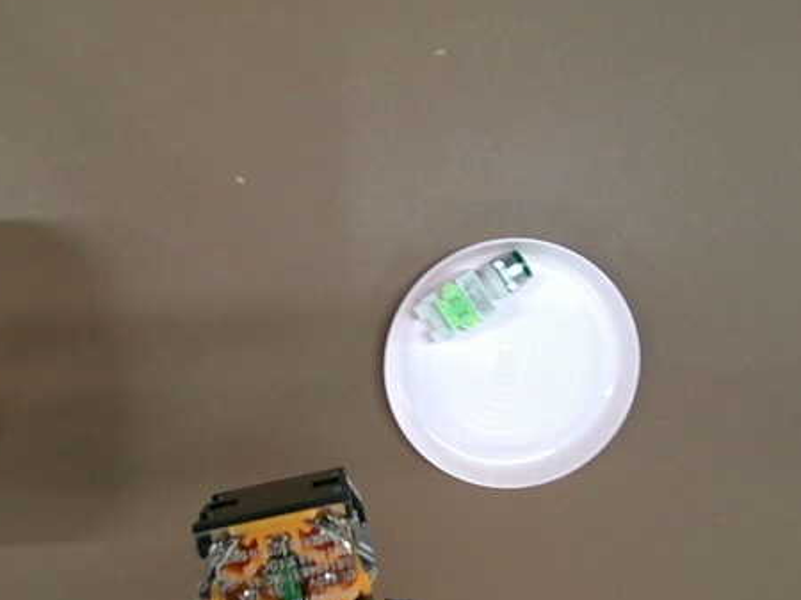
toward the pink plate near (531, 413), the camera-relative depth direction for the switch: farther
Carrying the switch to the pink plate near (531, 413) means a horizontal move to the right in the frame.
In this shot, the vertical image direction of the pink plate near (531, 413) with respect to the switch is up.
